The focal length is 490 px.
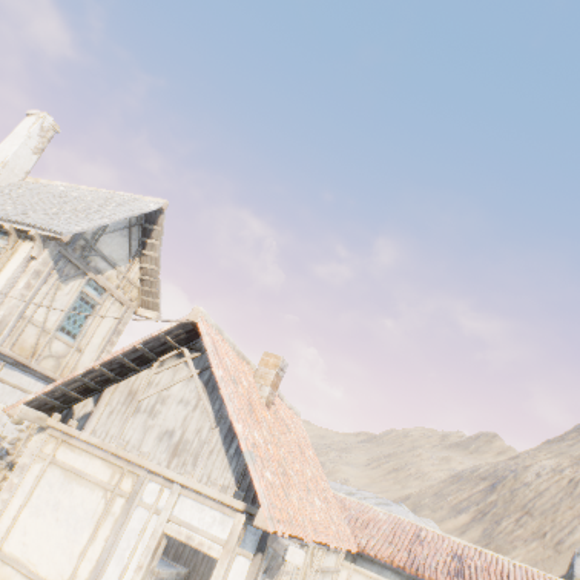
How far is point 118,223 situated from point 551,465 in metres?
70.1

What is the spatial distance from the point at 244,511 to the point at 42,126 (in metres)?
16.1

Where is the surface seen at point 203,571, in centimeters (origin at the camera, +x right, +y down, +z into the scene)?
(-236, 768, 1389)

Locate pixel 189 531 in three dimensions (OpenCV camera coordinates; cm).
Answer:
(-175, 422, 887)

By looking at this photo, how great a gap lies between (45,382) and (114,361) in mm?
5285

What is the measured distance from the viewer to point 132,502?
938 centimetres

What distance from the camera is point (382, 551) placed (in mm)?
15654

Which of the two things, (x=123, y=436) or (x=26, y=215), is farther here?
(x=26, y=215)

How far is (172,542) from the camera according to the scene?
14494mm

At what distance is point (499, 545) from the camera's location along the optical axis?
50.4 m

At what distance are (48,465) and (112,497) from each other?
177cm

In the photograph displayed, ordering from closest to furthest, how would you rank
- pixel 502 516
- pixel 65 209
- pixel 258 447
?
pixel 258 447
pixel 65 209
pixel 502 516

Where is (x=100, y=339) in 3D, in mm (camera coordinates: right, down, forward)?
(-5785, 1492, 15298)

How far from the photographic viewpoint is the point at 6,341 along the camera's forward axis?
12.5 metres

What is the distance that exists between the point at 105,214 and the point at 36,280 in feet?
8.64

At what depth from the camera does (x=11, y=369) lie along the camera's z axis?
13000mm

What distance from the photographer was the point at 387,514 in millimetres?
19059

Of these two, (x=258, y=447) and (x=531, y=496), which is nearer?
(x=258, y=447)

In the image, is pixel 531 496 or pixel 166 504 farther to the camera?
pixel 531 496

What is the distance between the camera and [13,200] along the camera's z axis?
15.4m

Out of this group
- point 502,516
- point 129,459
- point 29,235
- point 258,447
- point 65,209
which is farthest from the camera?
point 502,516

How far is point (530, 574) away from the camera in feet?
54.8

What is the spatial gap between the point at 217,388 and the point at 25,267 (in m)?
6.54
